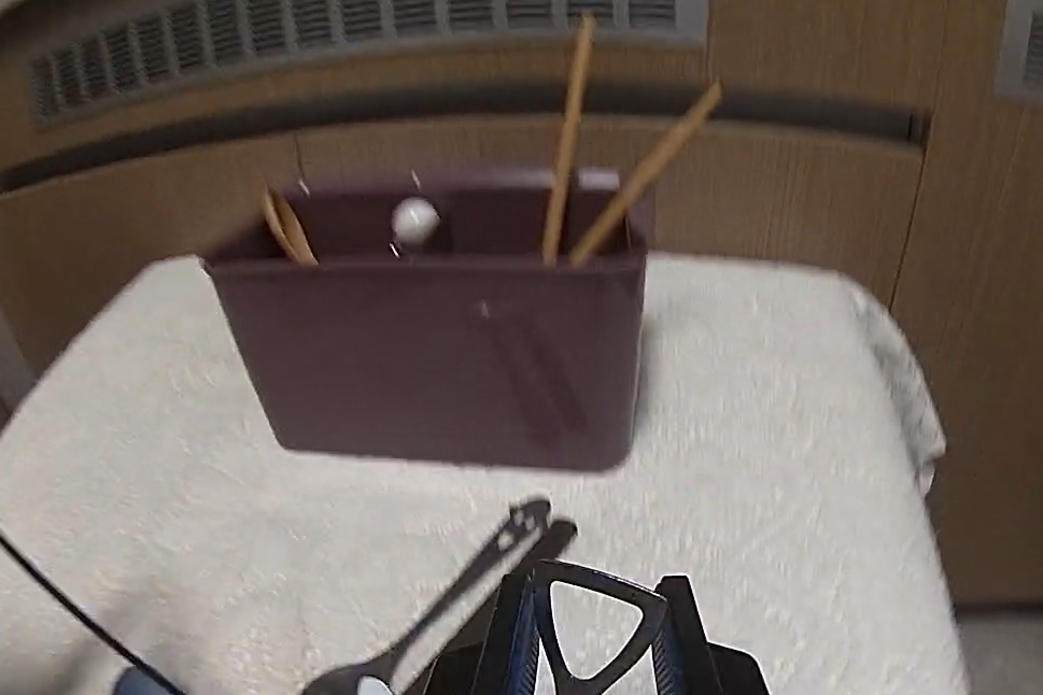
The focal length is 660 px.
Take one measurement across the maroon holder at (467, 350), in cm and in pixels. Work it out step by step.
Real span ≈ 12.7 cm
Edges: (412, 458), (429, 185)
Span in pixels = √((429 - 412)² + (458 - 185)²) = 274 px
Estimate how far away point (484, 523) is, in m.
0.27
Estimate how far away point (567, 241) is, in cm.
29.5
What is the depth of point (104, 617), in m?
0.23
